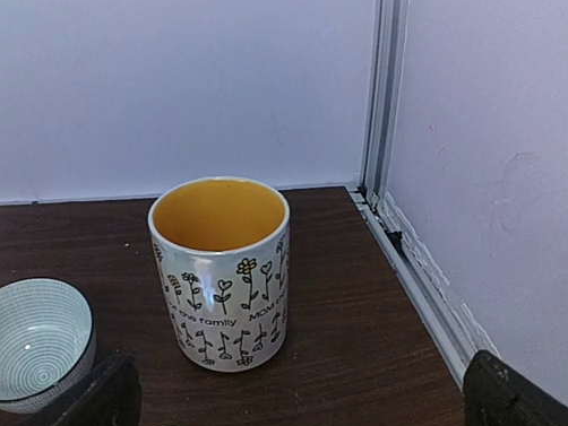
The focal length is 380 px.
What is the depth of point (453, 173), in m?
0.365
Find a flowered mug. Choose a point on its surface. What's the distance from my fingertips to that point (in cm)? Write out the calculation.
Where the fingertips would meet: at (300, 381), depth: about 9.2 cm
Flowered mug: at (218, 229), depth: about 27.4 cm
Forward = object depth - fingertip depth = 27.4 - 9.2 = 18.2 cm
Right of the fingertips: about -5.6 cm
Down from the fingertips: about -1.6 cm
Distance = sqrt(forward^2 + right^2 + down^2) = sqrt(18.2^2 + (-5.6)^2 + (-1.6)^2) = 19.1 cm
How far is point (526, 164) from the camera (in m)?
0.262
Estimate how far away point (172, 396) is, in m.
0.232
